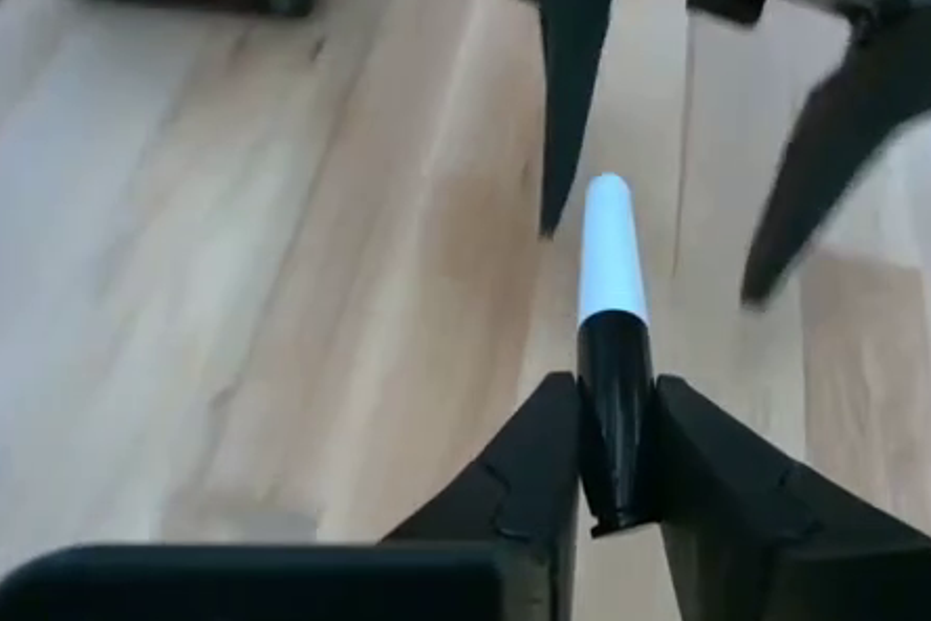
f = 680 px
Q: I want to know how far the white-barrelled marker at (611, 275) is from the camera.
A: 0.119 m
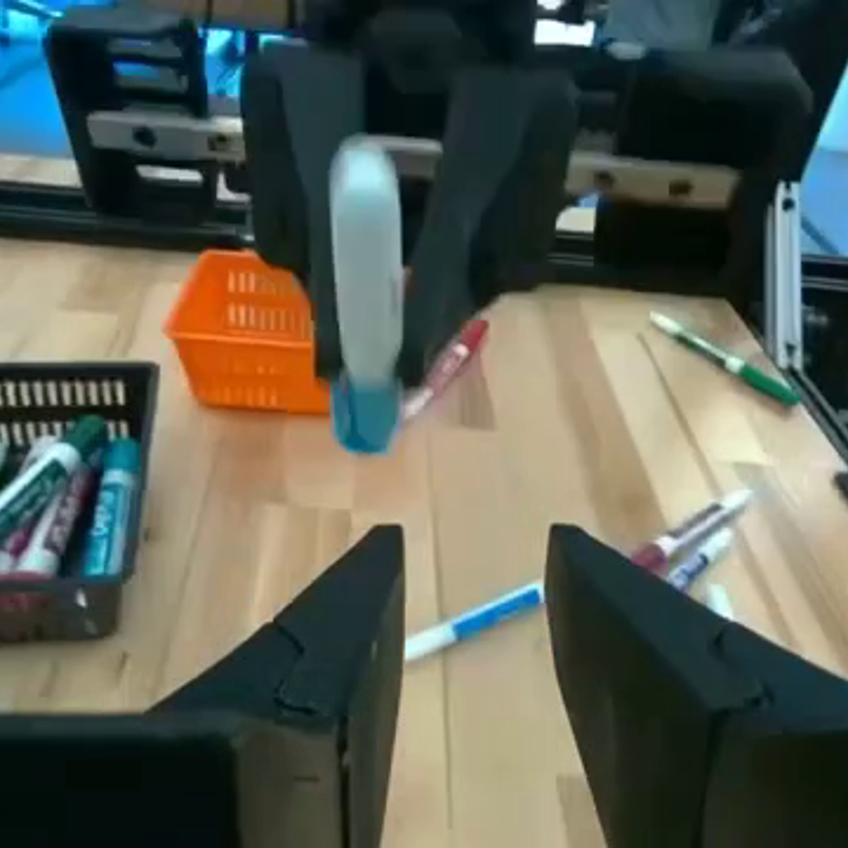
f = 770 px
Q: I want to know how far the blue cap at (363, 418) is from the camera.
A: 0.156 m
